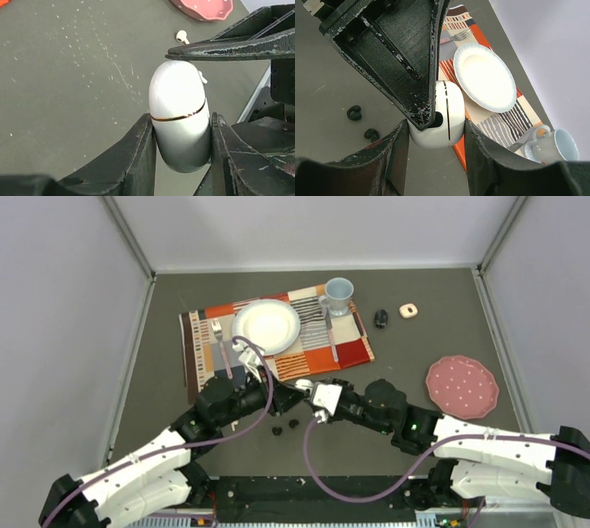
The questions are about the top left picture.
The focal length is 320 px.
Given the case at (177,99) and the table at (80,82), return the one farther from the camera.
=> the table
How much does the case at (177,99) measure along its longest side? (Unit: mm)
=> approx. 49 millimetres
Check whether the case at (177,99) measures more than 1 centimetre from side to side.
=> yes
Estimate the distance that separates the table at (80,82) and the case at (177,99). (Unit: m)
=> approx. 0.26 metres
